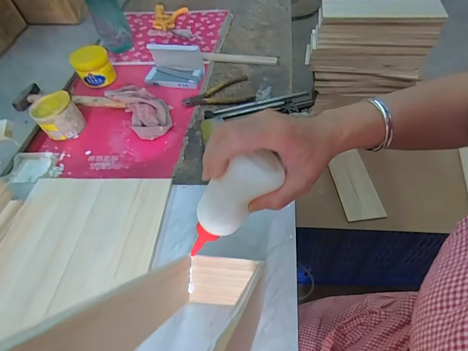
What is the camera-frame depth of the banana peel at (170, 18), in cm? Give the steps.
Edge pixels: (154, 12), (188, 12)
Actual size parallel to the image plane ~ 10.1 cm
Size in the image = 188 - 154 = 34 px
Focal length ~ 290 px
Distance = focal length * actual size / size in the image = 290 * 10.1 / 34 = 86.1 cm
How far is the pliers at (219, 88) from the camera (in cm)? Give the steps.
Edge pixels: (182, 100), (247, 80)
Actual size parallel to the image plane ~ 14.6 cm
Size in the image = sqrt((247 - 182)**2 + (100 - 80)**2) = 68 px
Distance = focal length * actual size / size in the image = 290 * 14.6 / 68 = 62.3 cm
